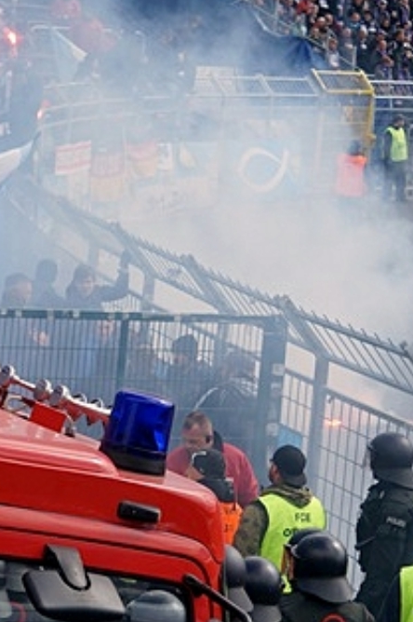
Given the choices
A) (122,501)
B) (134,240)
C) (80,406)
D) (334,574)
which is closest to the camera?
(122,501)

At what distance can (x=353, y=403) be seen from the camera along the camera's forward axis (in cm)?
1015

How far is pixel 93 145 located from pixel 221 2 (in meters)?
10.8

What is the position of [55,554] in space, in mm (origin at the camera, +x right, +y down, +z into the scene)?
(-357, 575, 4660)

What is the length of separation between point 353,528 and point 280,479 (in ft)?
5.17

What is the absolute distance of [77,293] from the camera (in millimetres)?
11852

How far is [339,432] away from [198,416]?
1127 millimetres

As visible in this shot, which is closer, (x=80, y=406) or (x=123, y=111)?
(x=80, y=406)

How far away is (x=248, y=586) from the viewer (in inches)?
267

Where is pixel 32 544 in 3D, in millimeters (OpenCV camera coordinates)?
(-415, 554, 4684)

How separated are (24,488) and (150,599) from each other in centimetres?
42

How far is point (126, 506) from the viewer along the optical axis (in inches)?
192

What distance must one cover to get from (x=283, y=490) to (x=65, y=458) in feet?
12.9

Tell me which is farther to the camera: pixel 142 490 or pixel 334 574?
pixel 334 574

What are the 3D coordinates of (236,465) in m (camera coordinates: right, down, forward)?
(0.15, 0.78, 9.97)

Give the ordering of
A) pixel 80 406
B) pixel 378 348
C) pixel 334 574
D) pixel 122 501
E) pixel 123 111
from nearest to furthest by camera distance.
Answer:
pixel 122 501
pixel 80 406
pixel 334 574
pixel 378 348
pixel 123 111

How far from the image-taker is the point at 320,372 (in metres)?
10.4

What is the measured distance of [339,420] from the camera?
1039 cm

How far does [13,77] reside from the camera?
22.8 metres

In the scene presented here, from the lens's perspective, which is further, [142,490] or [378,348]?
[378,348]

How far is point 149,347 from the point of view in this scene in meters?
10.7

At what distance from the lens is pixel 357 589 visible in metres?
10.4

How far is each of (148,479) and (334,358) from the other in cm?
527
